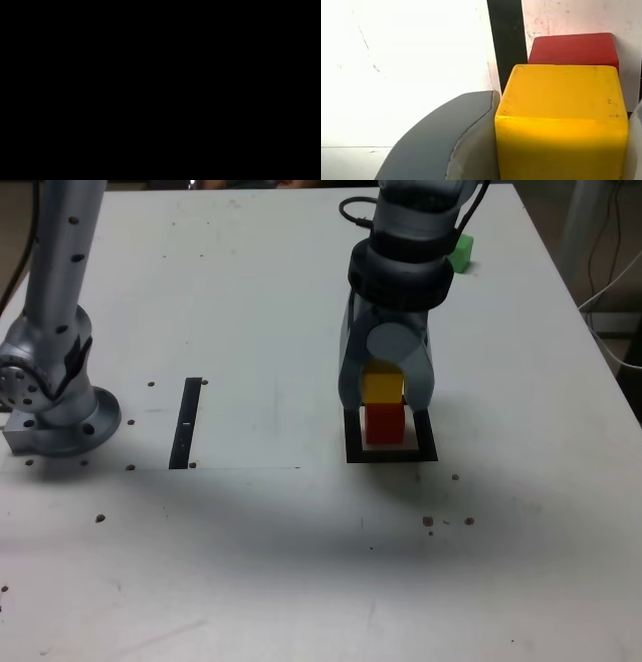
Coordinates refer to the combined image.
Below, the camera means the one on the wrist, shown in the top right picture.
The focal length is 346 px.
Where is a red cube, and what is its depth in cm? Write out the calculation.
Pixel: (574, 48)
Opposite edges: (531, 45), (615, 51)
Span in the image = sqrt((615 - 531)^2 + (51 - 45)^2) = 84 px
True span ≈ 4.0 cm
Distance from the camera = focal length * true span / span in the image = 346 * 4.0 / 84 = 16.5 cm
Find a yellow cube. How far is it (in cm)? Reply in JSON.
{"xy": [561, 137], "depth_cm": 10.1}
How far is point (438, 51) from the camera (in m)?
0.201
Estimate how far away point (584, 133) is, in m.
0.099
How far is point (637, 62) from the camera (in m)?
0.186
